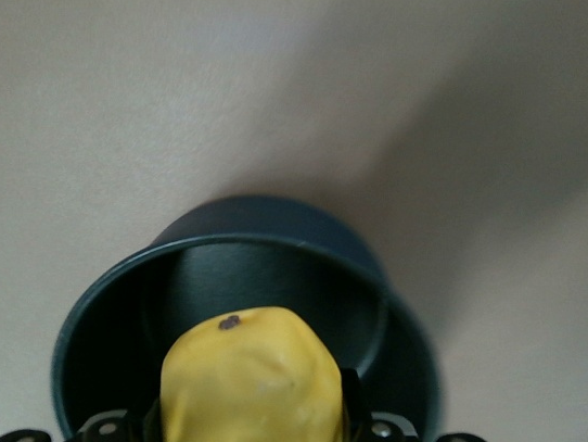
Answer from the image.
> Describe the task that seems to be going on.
The gripper seems to be placing an object into a container or lifting it out.
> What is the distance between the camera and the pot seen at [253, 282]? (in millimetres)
Maybe 240 mm.
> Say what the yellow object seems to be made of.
It seems to be made of smooth plastic or rubber.
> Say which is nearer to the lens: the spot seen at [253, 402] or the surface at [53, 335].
The spot seen at [253, 402] is closest.
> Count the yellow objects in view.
One
